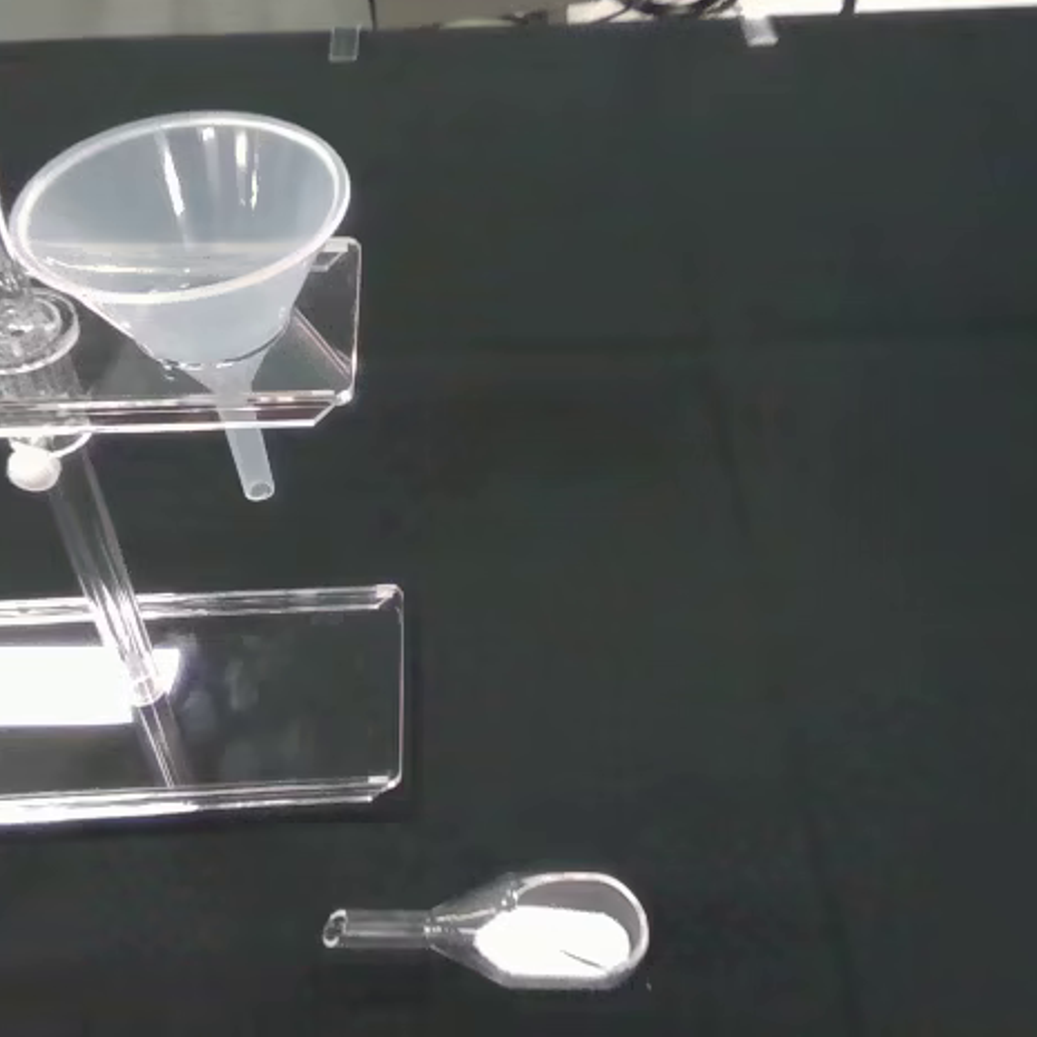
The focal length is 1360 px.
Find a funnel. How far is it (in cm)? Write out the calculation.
Pixel: (186, 224)
Edges: (140, 347), (336, 157)
Apparent span = √((336 − 140)² + (347 − 157)²) = 273 px
True span ≈ 7.5 cm
Distance = focal length × true span ÷ apparent span = 1360 × 7.5 ÷ 273 = 37.4 cm
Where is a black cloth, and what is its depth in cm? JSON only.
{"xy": [774, 447], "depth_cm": 62.4}
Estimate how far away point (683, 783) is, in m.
0.50
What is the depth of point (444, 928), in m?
0.45
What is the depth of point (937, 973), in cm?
45.0
